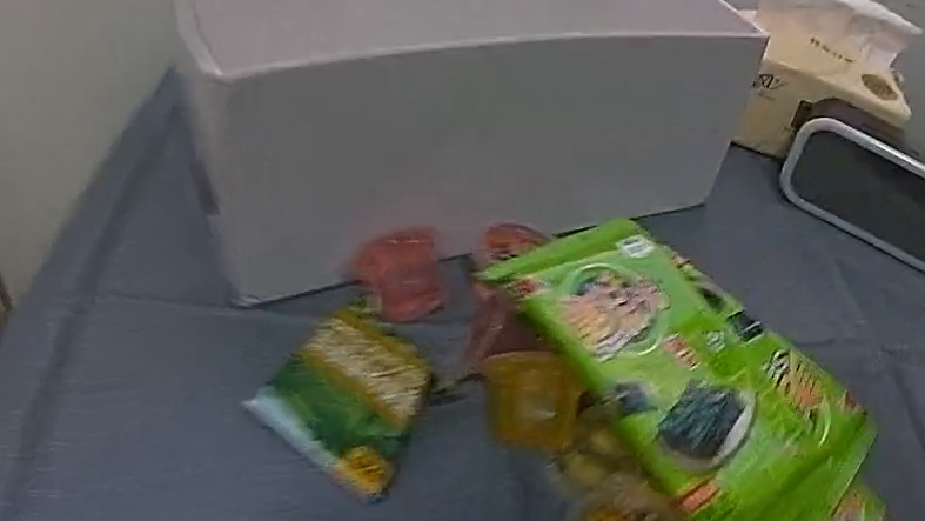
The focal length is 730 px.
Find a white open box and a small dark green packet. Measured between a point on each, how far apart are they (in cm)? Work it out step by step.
White open box: pixel (466, 134), depth: about 31.0 cm
Small dark green packet: pixel (354, 399), depth: about 28.2 cm
Offset across the image: about 12.1 cm
Depth offset = 31.0 - 28.2 = 2.8 cm
Straight-line distance = sqrt(offset across the image^2 + depth offset^2) = sqrt(12.1^2 + 2.8^2) = 12.4 cm
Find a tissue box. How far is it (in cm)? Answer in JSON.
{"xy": [824, 75], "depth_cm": 44.4}
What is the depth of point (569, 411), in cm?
28.6
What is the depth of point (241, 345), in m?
0.307
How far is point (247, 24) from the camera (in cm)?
40.8
